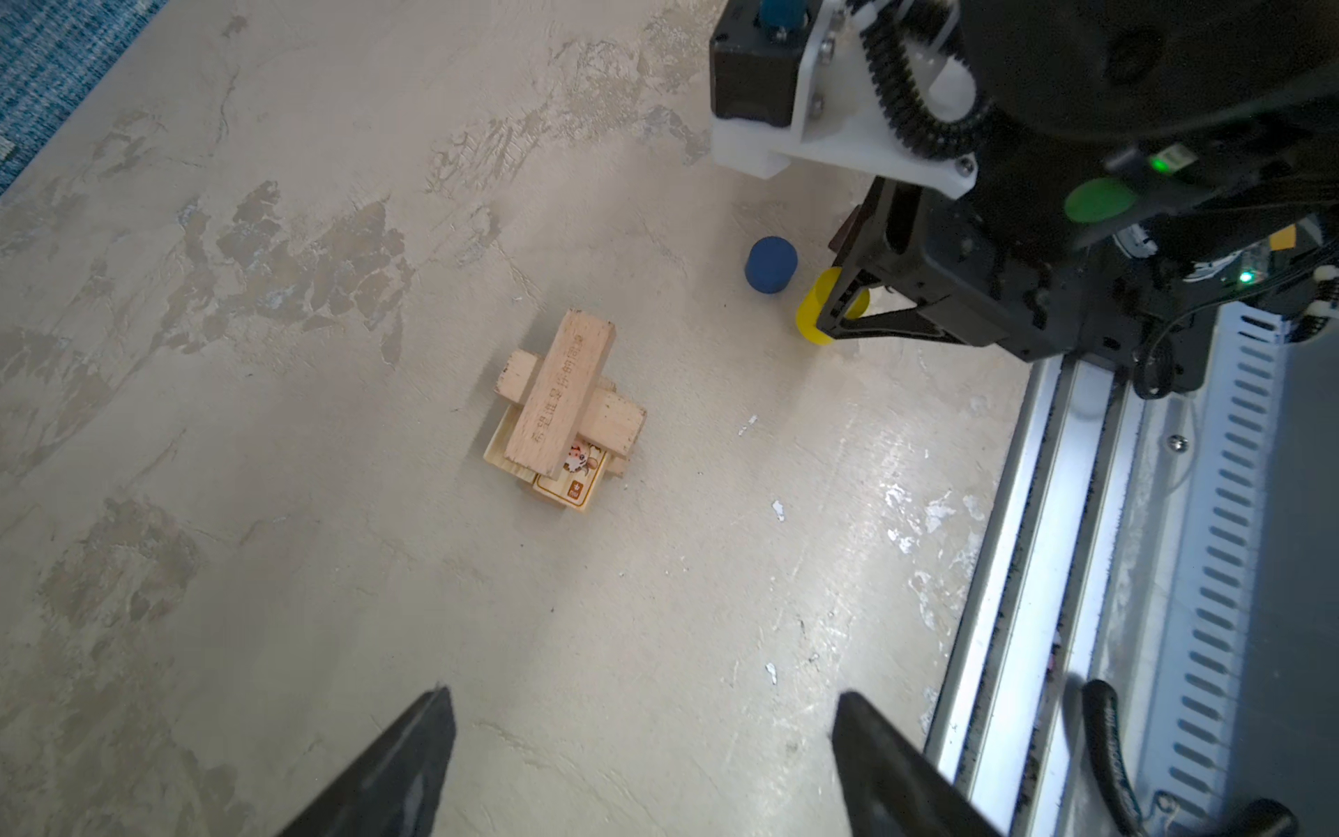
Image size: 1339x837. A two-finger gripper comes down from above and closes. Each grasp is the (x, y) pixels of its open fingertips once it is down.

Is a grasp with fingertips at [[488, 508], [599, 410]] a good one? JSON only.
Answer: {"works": false, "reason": "finger_hits_object"}

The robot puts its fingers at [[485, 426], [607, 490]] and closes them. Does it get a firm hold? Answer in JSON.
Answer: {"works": true}

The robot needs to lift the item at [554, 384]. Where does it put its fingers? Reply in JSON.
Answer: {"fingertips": [[491, 400], [652, 451]]}

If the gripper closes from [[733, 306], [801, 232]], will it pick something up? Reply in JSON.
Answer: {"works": true}

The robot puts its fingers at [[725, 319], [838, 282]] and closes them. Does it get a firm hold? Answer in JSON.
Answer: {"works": false, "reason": "slips"}

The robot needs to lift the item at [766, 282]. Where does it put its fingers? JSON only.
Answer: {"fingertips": [[734, 255], [806, 285]]}

